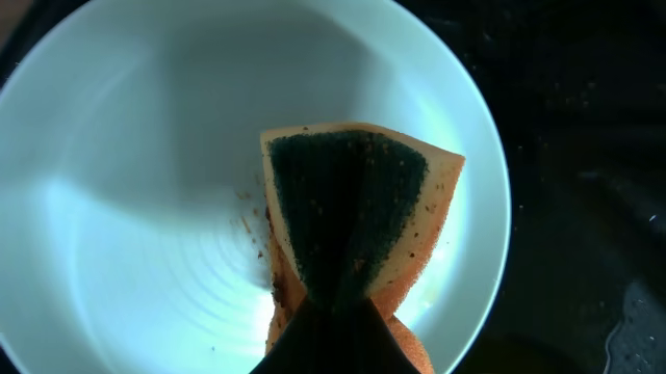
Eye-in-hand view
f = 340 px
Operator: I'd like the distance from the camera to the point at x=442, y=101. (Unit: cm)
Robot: 13.9
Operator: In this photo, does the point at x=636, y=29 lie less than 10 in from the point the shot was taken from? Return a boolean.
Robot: True
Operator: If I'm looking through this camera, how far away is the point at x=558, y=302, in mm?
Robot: 169
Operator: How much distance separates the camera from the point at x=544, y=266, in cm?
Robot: 16.5
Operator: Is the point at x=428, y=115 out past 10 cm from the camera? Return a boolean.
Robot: True
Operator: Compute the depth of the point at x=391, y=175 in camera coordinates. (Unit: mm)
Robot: 79
